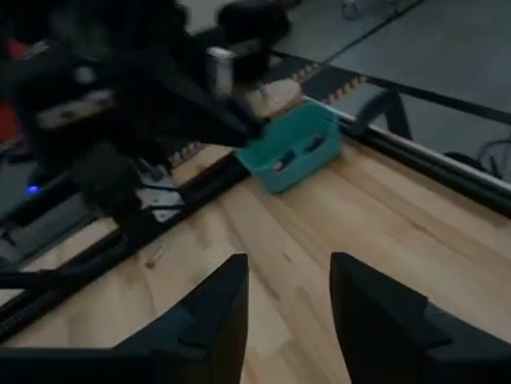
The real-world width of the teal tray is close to 16.5 cm.
